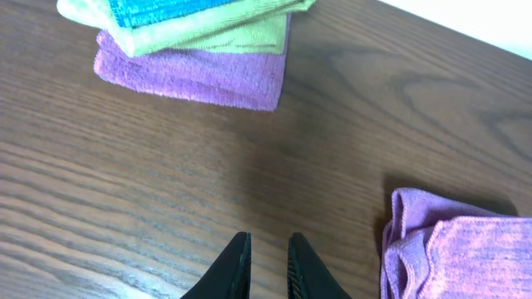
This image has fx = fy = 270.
The green cloth seen at (241, 27) sits 177 millimeters from the gripper's fingertips.
